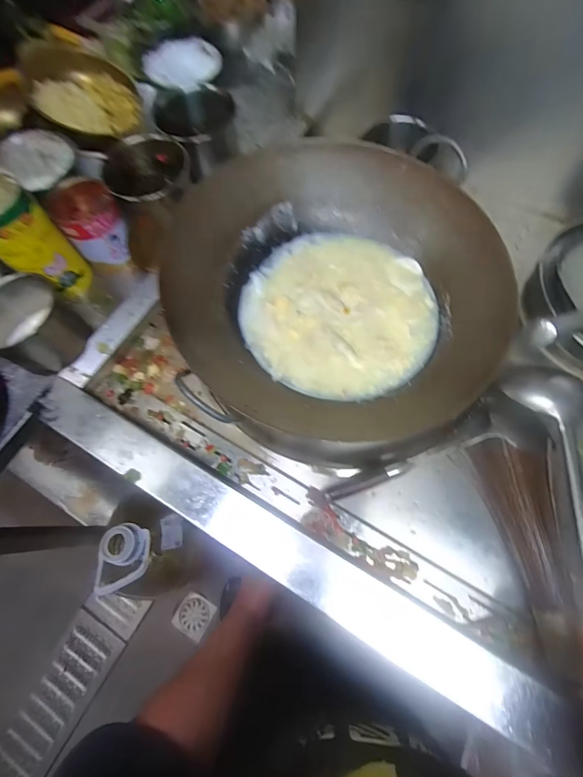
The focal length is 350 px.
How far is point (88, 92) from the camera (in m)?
0.624
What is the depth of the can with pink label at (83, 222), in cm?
58.9
